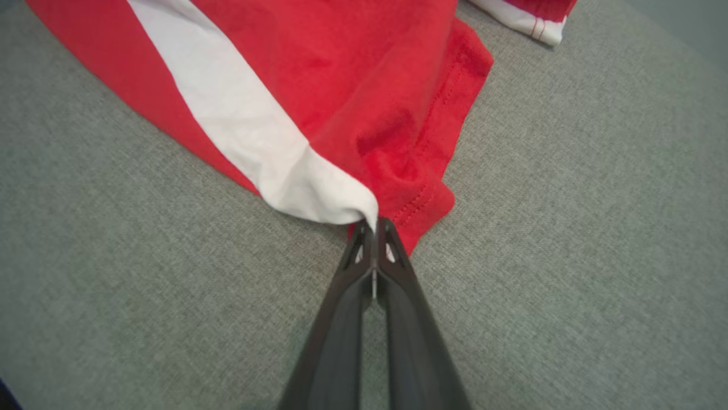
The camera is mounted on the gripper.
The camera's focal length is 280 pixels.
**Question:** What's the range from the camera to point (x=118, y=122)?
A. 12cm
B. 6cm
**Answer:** A

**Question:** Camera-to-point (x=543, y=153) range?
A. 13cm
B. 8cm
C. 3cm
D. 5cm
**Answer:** A

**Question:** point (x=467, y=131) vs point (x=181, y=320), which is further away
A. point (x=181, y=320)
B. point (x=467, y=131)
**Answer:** B

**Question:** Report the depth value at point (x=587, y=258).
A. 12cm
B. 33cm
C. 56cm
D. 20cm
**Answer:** A

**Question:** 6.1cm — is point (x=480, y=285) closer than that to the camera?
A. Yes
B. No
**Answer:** B

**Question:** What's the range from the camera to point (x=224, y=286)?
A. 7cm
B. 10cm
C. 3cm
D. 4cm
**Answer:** B

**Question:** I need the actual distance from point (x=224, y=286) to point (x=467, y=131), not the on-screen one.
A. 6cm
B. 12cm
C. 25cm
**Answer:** B

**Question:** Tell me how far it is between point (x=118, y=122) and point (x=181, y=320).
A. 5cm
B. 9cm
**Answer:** B

